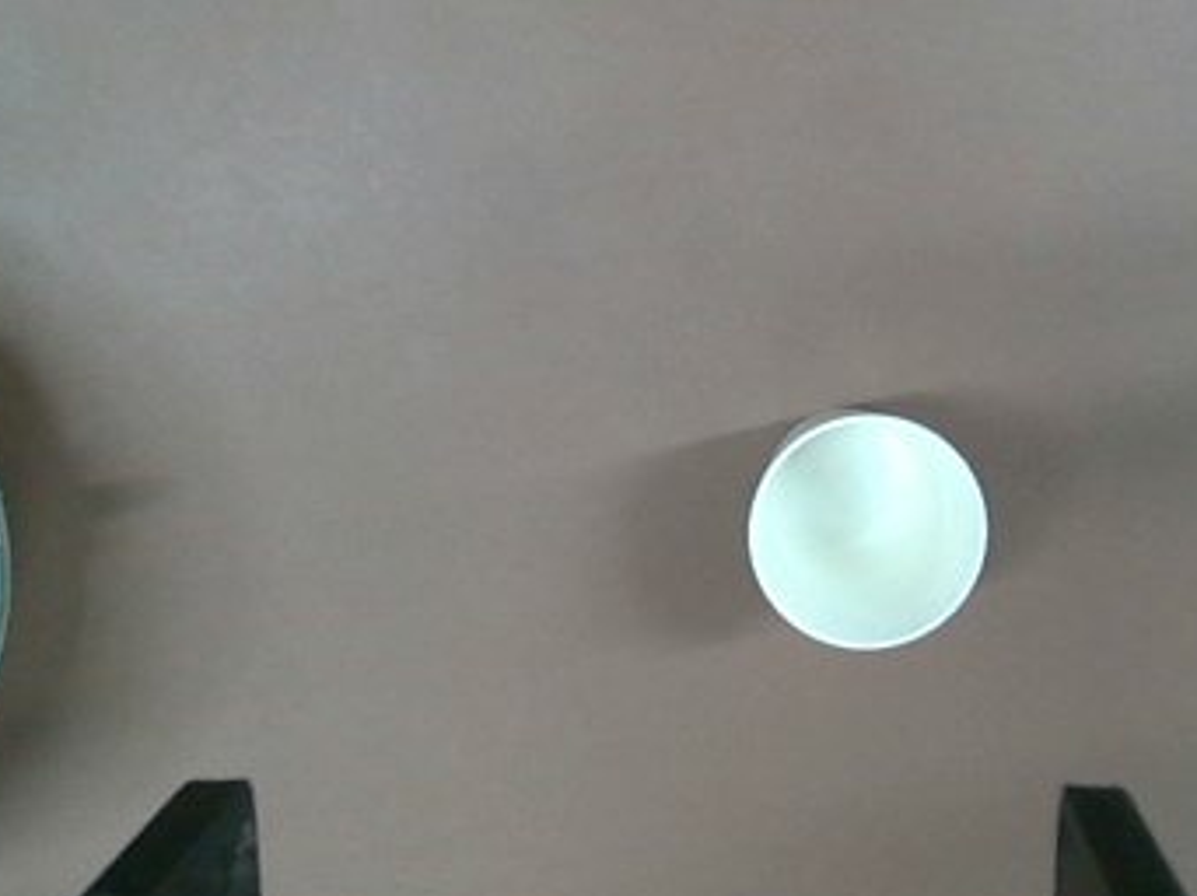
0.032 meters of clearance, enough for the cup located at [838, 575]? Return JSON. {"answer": false}
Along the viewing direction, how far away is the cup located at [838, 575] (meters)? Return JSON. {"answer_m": 0.473}
